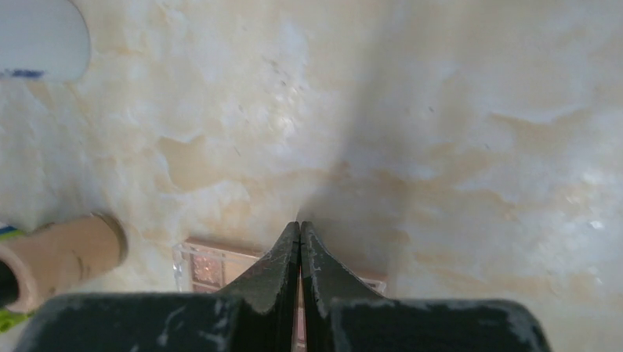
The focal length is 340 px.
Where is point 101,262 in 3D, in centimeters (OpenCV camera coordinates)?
(-11.5, 4.7, 18.3)

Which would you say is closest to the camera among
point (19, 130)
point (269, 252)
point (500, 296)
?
point (269, 252)

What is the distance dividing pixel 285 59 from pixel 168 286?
0.470 ft

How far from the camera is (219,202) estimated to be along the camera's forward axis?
0.17m

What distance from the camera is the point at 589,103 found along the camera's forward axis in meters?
0.10

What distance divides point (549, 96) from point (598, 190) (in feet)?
0.11

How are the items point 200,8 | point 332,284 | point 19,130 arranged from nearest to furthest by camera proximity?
point 332,284, point 200,8, point 19,130

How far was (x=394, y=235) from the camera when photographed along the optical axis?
0.14 metres

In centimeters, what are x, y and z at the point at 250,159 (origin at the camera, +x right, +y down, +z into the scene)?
(-2.8, -0.8, 15.5)

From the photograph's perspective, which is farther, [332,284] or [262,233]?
[262,233]

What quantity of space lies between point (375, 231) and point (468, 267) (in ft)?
0.12

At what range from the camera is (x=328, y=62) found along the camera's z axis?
0.13 metres

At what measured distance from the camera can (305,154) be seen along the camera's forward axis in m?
0.14

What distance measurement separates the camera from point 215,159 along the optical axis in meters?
0.16

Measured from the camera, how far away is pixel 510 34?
0.11 metres

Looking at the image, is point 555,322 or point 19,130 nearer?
point 555,322

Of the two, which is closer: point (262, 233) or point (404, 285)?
point (404, 285)

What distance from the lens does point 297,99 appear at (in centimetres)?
14.1

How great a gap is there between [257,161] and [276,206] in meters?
0.02

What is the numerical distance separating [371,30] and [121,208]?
0.539 ft

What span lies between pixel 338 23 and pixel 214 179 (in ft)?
0.29

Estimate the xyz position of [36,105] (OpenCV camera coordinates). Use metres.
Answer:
(-0.166, -0.042, 0.202)

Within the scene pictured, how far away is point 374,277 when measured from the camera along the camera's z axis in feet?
0.47
